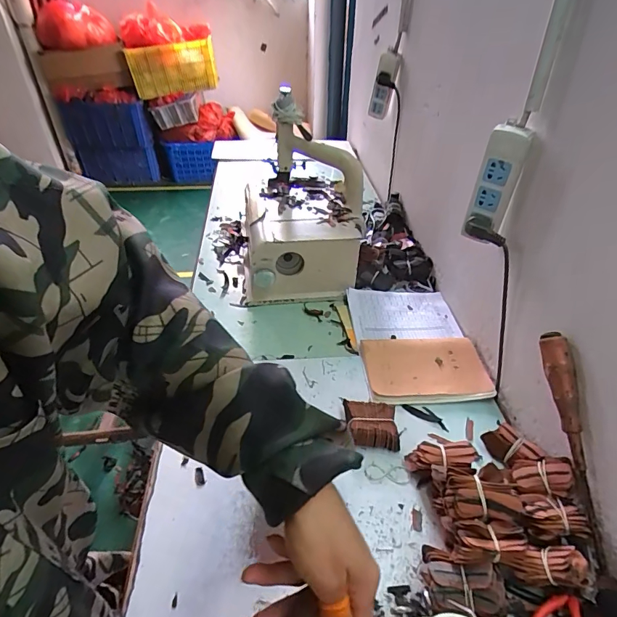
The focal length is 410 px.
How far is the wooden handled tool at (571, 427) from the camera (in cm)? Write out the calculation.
Edges: (548, 332), (609, 574)
Physical size across the view ~ 30.2 cm
Apparent size = sqrt((609 - 548)**2 + (574 - 332)**2) = 250 px
Distance from the camera = focal length * physical size / apparent size = 410 * 30.2 / 250 = 49.5 cm
